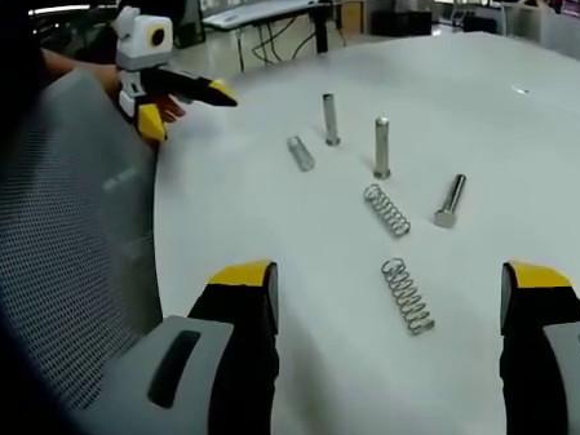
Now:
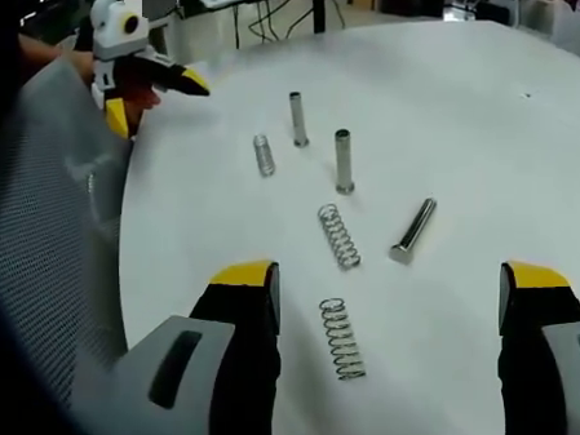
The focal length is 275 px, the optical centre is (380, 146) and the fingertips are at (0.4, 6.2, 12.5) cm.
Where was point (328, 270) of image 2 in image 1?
[381, 240]
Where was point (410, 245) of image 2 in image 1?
[451, 209]
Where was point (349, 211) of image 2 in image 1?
[390, 190]
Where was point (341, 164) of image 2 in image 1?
[380, 152]
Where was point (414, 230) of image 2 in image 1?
[452, 196]
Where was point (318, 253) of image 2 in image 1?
[368, 228]
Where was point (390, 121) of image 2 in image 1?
[410, 119]
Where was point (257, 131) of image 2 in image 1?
[289, 134]
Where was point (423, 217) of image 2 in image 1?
[457, 187]
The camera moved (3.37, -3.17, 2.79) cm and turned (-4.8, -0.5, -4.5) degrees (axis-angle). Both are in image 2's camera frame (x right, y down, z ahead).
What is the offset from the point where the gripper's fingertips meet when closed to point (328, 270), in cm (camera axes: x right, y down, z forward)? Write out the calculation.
Match in image 1: (381, 240)
Lens distortion: too large to triangulate
Depth ≈ 17.0 cm
Right of the camera ≈ -3.5 cm
Down from the camera ≈ 8.4 cm
Offset = (right, down, depth) - fingertips = (-3.5, 8.4, 17.0) - (0.4, 6.2, 12.5) = (-3.9, 2.2, 4.5) cm
If I closed now, would that point be between the fingertips? no
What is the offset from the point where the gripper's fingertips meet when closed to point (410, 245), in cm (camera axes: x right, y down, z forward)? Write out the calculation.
Match in image 1: (451, 209)
Lens distortion: small
Corrected for the turn = (451, 209) rotated by (4.8, 0.5, 4.5) degrees = (448, 191)
Shift in y = 191 - 245 = -54 px
Pixels from centre = 191 - 146 = 45 px
Depth = (focal length · move down - pixels from centre · move ahead) / shift = (275 · (-3.17) - 45 · 2.79) / (-54) = (-871.75 - 125.55) / (-54) = -997.3 / (-54) = 18.5 cm
Right of the camera ≈ 2.1 cm
Down from the camera ≈ 7.0 cm
Offset = (right, down, depth) - fingertips = (2.1, 7.0, 18.5) - (0.4, 6.2, 12.5) = (1.7, 0.8, 6.0) cm
If I closed now, would that point be between the fingertips? no
